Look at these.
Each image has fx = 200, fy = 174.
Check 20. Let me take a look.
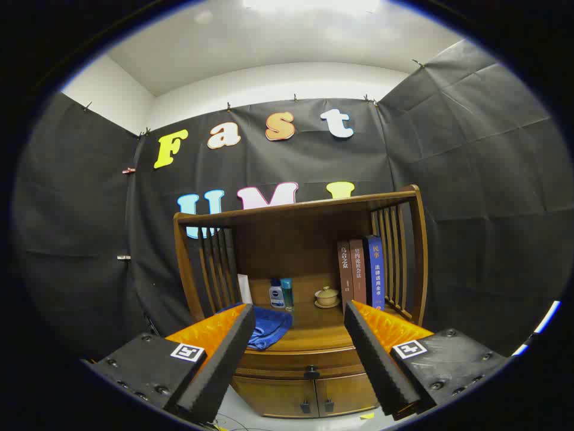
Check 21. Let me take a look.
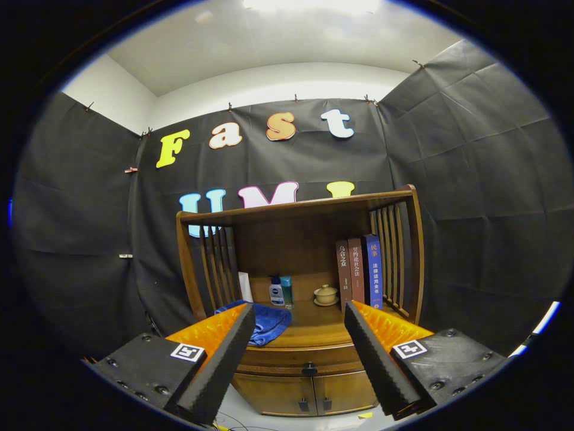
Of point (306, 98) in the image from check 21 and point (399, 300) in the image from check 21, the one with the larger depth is point (306, 98) in the image from check 21.
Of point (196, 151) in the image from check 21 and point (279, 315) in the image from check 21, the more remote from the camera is point (196, 151) in the image from check 21.
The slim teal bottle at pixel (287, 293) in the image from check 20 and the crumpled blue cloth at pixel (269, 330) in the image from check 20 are nine inches apart.
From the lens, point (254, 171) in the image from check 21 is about forty-four inches away.
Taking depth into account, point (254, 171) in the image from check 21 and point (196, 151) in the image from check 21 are eighteen inches apart.
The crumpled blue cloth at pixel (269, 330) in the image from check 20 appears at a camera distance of sixteen inches.
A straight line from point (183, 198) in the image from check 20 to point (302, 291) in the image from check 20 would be thirty-six inches long.
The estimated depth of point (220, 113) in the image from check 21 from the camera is forty-eight inches.
